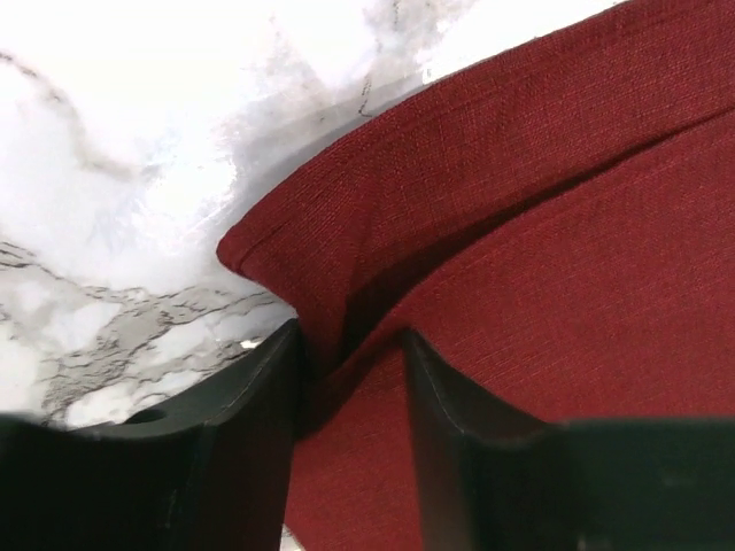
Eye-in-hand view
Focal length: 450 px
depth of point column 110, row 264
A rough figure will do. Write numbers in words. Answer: one hundred forty millimetres
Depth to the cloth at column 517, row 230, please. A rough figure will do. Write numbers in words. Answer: one hundred forty-seven millimetres
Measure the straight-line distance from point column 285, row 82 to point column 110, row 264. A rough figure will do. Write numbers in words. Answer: seventy-eight millimetres
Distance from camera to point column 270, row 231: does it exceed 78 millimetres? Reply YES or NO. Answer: YES
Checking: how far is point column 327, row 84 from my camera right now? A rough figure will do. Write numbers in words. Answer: one hundred twenty-seven millimetres
